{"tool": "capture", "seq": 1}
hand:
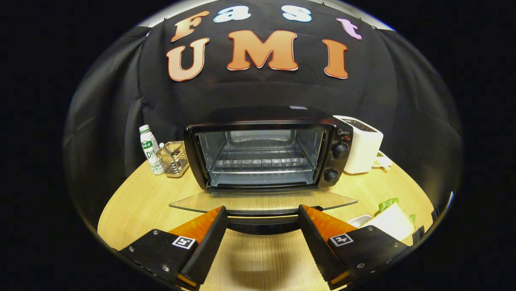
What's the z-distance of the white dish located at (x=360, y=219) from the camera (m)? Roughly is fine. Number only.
0.17
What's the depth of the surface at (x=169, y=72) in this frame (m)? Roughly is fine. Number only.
0.57
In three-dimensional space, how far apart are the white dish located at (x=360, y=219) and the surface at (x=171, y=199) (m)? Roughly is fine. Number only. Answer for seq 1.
0.43
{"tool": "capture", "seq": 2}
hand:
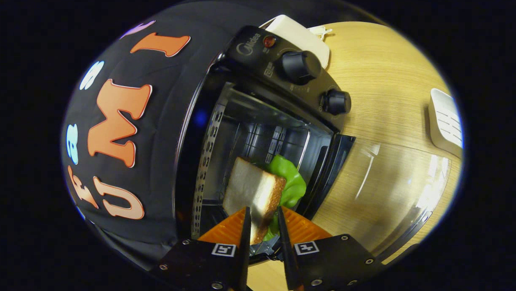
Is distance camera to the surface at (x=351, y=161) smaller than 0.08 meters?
no
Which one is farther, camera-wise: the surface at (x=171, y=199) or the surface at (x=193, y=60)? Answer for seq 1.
surface at (x=193, y=60)
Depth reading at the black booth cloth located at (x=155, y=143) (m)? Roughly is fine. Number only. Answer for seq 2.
0.43
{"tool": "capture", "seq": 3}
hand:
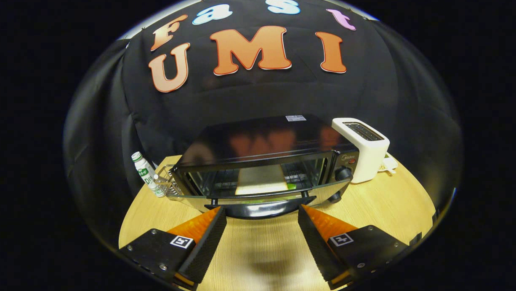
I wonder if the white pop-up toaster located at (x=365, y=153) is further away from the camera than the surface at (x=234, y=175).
no
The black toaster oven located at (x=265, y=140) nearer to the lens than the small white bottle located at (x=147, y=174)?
yes
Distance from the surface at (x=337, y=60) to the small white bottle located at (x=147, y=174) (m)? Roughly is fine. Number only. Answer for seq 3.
0.95
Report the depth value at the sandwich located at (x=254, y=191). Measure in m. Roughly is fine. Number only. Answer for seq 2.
0.14
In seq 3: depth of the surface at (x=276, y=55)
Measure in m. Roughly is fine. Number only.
0.48
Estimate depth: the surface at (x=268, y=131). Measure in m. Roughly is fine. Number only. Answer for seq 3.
0.28
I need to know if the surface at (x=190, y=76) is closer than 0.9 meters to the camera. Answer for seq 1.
yes
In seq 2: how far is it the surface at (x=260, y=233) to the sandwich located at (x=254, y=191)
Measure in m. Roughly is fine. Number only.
0.06
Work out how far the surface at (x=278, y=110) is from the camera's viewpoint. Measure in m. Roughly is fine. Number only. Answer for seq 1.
0.34
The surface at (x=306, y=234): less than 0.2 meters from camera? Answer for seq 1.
yes
